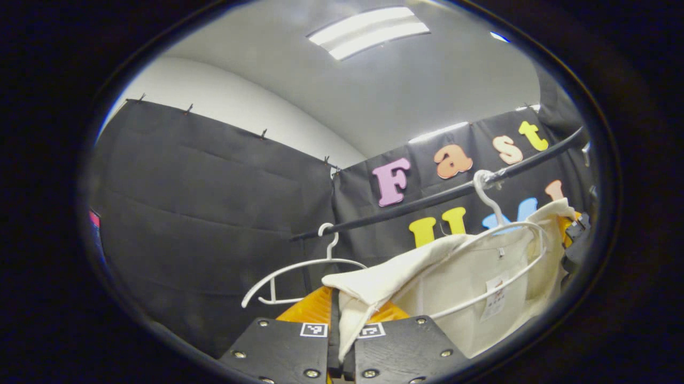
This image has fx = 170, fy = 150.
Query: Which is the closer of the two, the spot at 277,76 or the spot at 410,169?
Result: the spot at 410,169
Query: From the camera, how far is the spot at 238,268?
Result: 60.7 cm
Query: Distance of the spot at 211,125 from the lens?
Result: 83.4 cm
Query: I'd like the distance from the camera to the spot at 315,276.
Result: 84.7 cm
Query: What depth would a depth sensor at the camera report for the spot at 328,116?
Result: 238.8 cm
